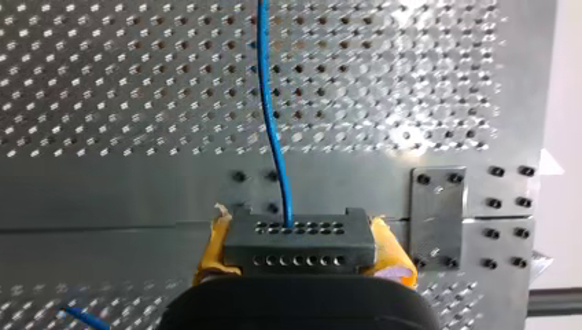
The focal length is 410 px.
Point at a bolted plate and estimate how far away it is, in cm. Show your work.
Position in the image: (438, 212)
Edge pixels: (432, 269), (438, 166)
Size in pixels = √((438 − 432)² + (269 − 166)²) = 103 px
Physical size ≈ 10.0 cm
Distance = focal length × physical size / size in pixels = 410 × 10.0 / 103 = 39.8 cm
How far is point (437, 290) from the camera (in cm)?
40.7
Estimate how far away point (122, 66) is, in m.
0.356
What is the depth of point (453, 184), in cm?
38.6
